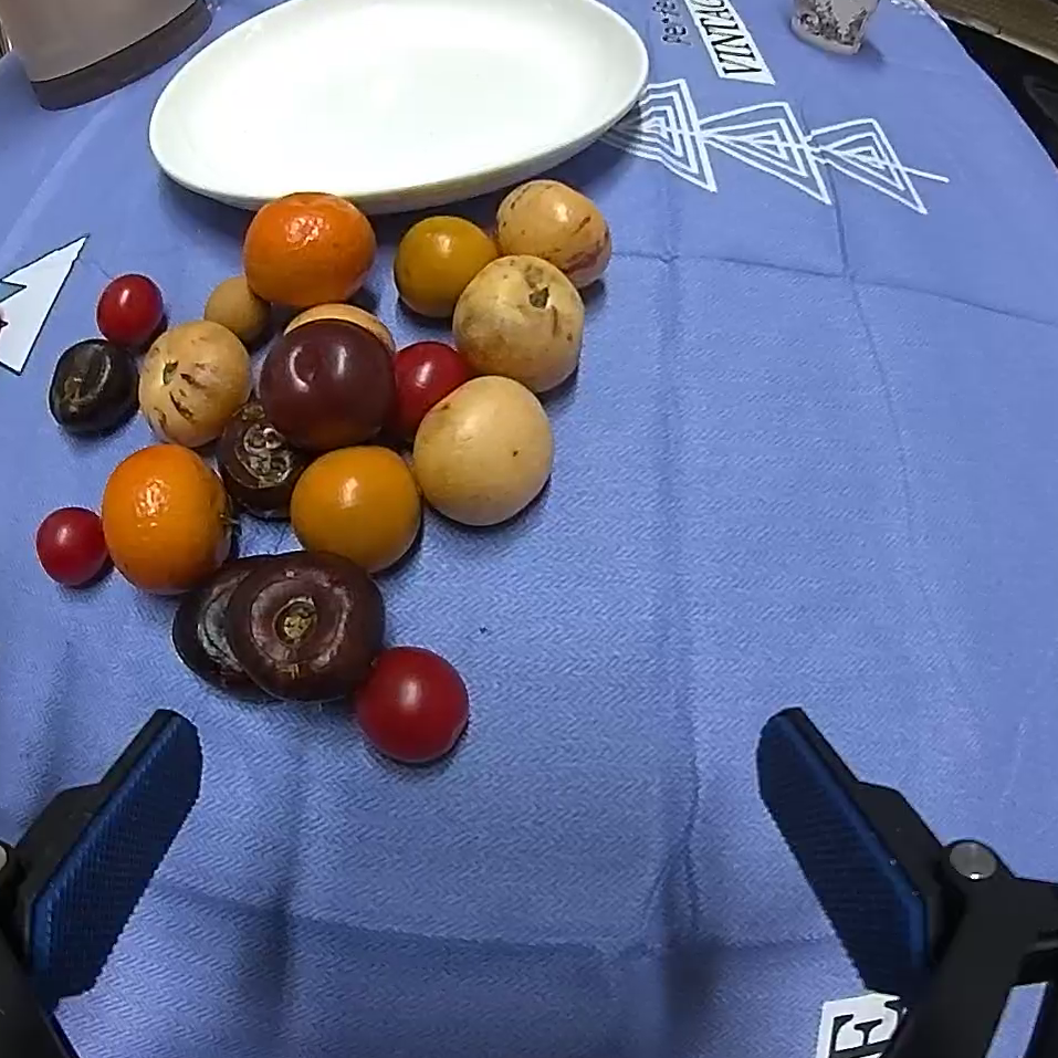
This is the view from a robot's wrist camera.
**Question:** In 'the dark brown chestnut-like fruit @ [306, 616] is ___ the camera than the paper cup @ [840, 1]', which phrase, farther from or closer to, would make the sentence right?
**Answer:** closer to

**Question:** Would a coin placed midway between the paper cup @ [840, 1] and the red tomato @ [410, 705] be on the left of the red tomato @ [410, 705] in the photo?
**Answer:** no

**Question:** Suppose the image is a map with north at the bottom. Is the dark brown chestnut-like fruit @ [306, 616] north of the paper cup @ [840, 1]?
**Answer:** yes

**Question:** If the gripper were directly over the red tomato @ [410, 705] but should be over the paper cup @ [840, 1], which way should it shift to correct the error, left or right?
**Answer:** right

